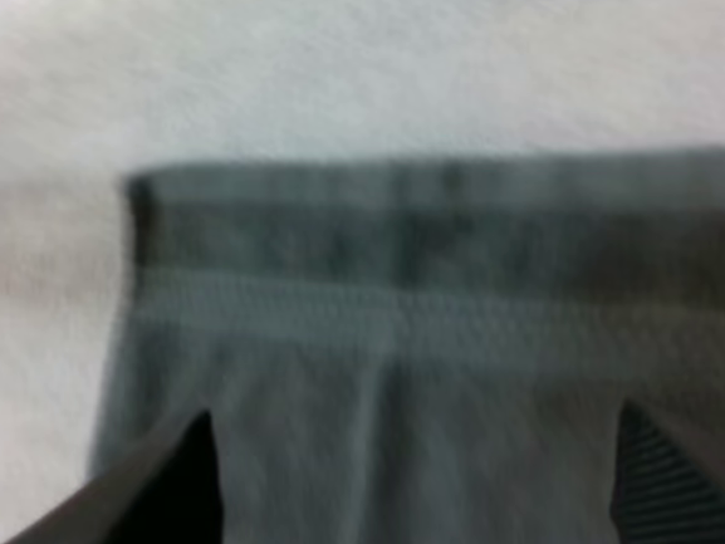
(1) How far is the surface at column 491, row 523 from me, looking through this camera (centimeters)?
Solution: Somewhere near 24.4 centimeters.
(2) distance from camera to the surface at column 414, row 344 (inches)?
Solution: Roughly 10.5 inches from the viewpoint.
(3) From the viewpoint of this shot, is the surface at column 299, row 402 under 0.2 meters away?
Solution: no
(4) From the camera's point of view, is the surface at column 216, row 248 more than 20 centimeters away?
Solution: yes
